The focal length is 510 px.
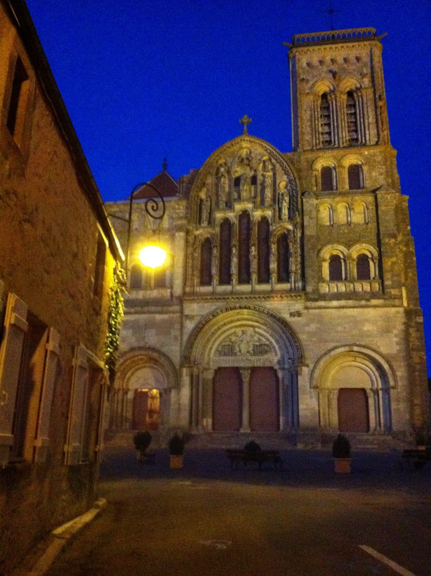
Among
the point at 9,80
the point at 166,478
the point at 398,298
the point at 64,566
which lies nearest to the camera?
the point at 9,80

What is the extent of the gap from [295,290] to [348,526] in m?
18.1

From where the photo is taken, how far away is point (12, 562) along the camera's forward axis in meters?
4.82

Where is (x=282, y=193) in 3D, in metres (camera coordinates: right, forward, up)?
(3.59, 27.33, 5.06)

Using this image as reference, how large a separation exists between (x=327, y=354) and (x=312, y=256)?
4952 millimetres

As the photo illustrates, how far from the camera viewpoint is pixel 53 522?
20.9 ft

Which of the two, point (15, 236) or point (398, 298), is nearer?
point (15, 236)

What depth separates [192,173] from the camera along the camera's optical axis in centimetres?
2895

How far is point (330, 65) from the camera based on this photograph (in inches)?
1185

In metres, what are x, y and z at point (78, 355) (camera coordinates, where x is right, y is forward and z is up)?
(-1.94, 7.22, -0.95)

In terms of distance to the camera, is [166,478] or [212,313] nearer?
[166,478]

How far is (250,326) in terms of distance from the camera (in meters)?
25.9

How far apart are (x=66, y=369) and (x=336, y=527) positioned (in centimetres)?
455

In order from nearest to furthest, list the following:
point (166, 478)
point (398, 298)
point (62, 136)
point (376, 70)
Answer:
point (62, 136), point (166, 478), point (398, 298), point (376, 70)

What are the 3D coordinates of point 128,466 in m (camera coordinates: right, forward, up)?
(-2.81, 16.53, -5.80)

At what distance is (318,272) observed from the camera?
83.0 feet

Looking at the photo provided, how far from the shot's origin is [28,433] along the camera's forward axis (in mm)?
5531

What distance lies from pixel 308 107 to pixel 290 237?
8.60 metres

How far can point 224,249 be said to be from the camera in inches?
1068

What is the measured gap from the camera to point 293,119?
29.9 m

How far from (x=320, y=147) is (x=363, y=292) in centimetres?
883

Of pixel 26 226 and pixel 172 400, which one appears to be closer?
pixel 26 226

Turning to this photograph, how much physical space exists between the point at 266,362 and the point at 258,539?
1883 centimetres
